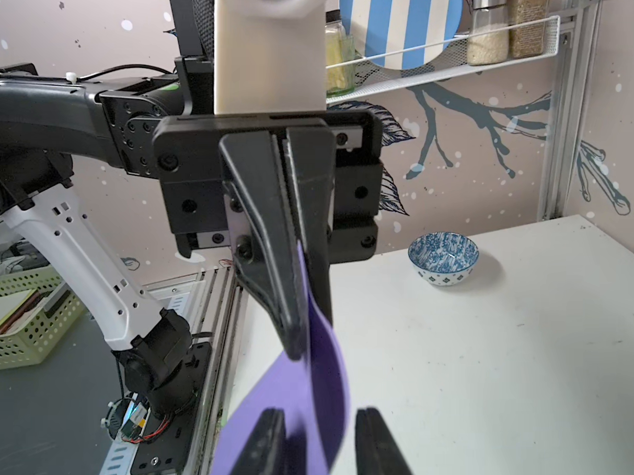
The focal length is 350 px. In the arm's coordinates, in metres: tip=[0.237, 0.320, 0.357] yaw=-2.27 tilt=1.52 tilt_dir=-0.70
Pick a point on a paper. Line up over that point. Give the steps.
Paper: pixel (317, 363)
Where the gripper would land: (319, 424)
Gap right in the image: about 0.002 m
Gap up in the image: about 0.007 m
Image right, in the arm's axes = (cos(yaw), sin(yaw)) = (cos(-2.27), sin(-2.27)) = (-0.644, -0.765)
Image up, in the arm's axes = (-sin(yaw), cos(yaw)) = (0.765, -0.644)
Move = gap right * image right + gap up * image up = 0.002 * (-0.644, -0.765) + 0.007 * (0.765, -0.644) = (0.004, -0.006) m
Target = tip + move = (0.237, 0.320) + (0.004, -0.006) = (0.241, 0.314) m
Length of the move = sqrt(0.004^2 + (-0.006)^2) = 0.007 m
Lined up before moving (within 0.02 m)? 0.007 < 0.02, so yes
